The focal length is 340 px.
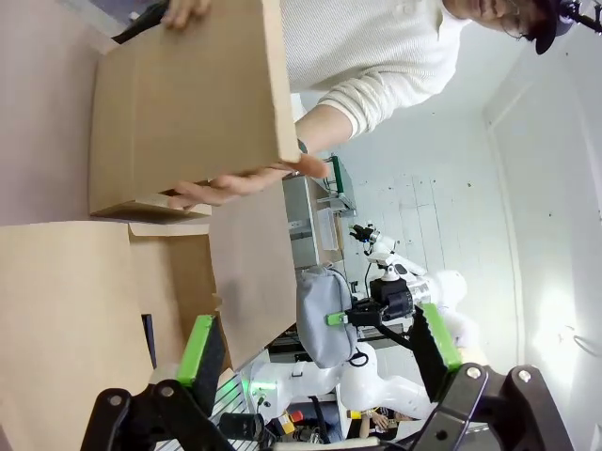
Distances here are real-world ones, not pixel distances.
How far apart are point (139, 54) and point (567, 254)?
2.666m

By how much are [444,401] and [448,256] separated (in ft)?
10.999

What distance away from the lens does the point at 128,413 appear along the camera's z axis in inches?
3.25

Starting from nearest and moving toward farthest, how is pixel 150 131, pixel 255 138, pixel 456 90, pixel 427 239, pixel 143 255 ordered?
pixel 255 138 < pixel 150 131 < pixel 143 255 < pixel 456 90 < pixel 427 239

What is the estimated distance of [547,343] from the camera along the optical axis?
7.223ft

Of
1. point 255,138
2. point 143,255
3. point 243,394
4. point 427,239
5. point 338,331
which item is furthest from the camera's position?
point 427,239

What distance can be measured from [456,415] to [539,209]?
2.940 meters

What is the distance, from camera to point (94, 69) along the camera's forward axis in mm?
395

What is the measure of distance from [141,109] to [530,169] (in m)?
2.933

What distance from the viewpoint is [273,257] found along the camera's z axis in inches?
40.47

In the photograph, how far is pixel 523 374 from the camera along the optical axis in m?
0.081

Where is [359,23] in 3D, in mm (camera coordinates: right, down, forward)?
(118, -415, 592)

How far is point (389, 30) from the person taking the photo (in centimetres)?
58.9

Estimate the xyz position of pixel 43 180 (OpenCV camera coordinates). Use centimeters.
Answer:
(-29.8, -5.8, 31.3)

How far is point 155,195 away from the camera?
38.9 cm

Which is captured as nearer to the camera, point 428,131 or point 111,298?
point 111,298

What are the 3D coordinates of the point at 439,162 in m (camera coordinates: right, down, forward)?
(1.407, -0.694, 3.216)

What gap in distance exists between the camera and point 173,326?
52.0 cm

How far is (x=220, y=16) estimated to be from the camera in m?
0.312

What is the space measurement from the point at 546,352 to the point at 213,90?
3.104m

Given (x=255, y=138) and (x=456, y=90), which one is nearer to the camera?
(x=255, y=138)

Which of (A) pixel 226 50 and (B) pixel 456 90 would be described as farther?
(B) pixel 456 90

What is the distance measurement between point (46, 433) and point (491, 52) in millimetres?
3013
